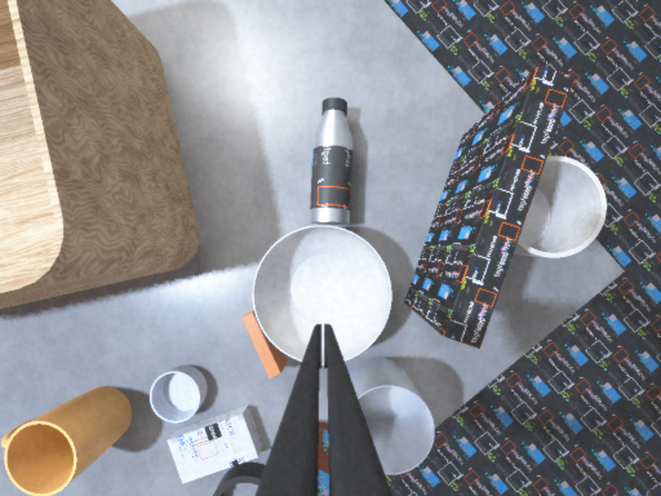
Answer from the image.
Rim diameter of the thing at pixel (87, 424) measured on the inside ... 7.1 cm
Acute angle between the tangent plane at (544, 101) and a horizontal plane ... 0°
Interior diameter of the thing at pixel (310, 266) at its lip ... 14.6 cm
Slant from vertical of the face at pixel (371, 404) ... 90°
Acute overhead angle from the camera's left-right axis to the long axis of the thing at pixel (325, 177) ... 88°
